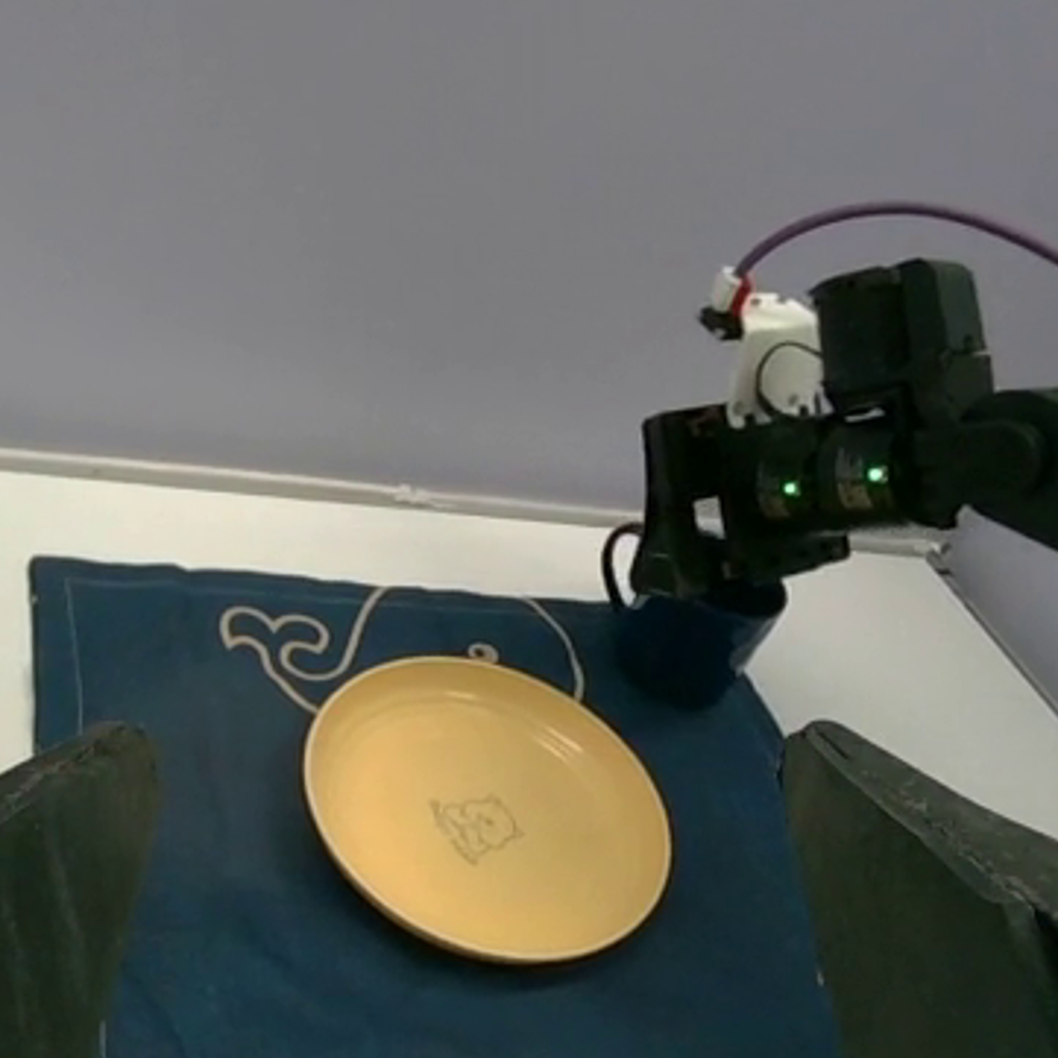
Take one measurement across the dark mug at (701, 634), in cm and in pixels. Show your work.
Physical size ≈ 10.5 cm
Edge pixels: (608, 596), (752, 655)
Apparent size = √((752 − 608)² + (655 − 596)²) = 156 px
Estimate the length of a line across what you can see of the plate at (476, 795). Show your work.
Physical size ≈ 20.0 cm
Edge pixels: (312, 724), (658, 897)
Apparent size = √((658 − 312)² + (897 − 724)²) = 387 px
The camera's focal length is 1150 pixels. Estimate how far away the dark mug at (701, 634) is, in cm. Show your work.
Distance from the camera = focal length × physical size ÷ apparent size = 1150 × 10.5 ÷ 156 = 77.4 cm
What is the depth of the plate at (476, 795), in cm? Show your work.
Distance from the camera = focal length × physical size ÷ apparent size = 1150 × 20.0 ÷ 387 = 59.4 cm
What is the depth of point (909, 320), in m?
0.502
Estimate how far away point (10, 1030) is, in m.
0.109
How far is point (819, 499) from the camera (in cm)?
55.8
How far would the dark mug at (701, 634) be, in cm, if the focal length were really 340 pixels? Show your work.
Distance from the camera = focal length × physical size ÷ apparent size = 340 × 10.5 ÷ 156 = 22.9 cm
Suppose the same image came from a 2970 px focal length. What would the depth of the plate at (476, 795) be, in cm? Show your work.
Distance from the camera = focal length × physical size ÷ apparent size = 2970 × 20.0 ÷ 387 = 153.5 cm
